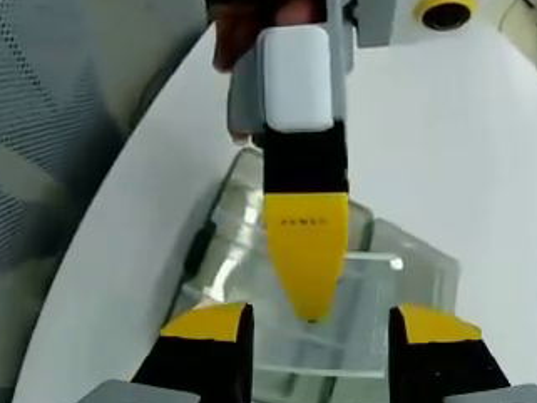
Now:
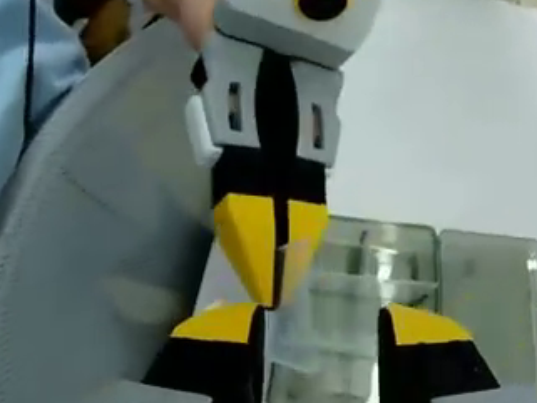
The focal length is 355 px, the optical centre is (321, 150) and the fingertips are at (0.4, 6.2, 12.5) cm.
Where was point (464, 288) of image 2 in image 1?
[383, 284]
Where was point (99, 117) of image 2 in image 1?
out of view
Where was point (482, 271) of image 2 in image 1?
[403, 273]
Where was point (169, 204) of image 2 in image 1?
[87, 83]
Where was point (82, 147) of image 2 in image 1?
out of view
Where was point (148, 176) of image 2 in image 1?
[81, 43]
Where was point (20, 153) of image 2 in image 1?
out of view
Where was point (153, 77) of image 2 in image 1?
out of view
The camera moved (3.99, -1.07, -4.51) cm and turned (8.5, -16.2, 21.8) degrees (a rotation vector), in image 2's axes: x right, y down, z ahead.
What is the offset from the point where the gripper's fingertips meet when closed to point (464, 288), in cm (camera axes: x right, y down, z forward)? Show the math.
Match in image 1: (383, 284)
Lens distortion: too large to triangulate
Depth ≈ 26.5 cm
Right of the camera ≈ 12.0 cm
Down from the camera ≈ 11.6 cm
Offset = (right, down, depth) - fingertips = (12.0, 11.6, 26.5) - (0.4, 6.2, 12.5) = (11.6, 5.4, 14.0) cm
Is that point where the fingertips would close? no
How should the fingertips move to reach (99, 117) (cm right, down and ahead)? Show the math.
Match in image 1: out of view, so can't triangulate
Depth ≈ 25.3 cm
Right of the camera ≈ -18.5 cm
Down from the camera ≈ -2.7 cm
Offset = (right, down, depth) - fingertips = (-18.5, -2.7, 25.3) - (0.4, 6.2, 12.5) = (-18.9, -8.9, 12.8) cm
Is that point where the fingertips would close? no
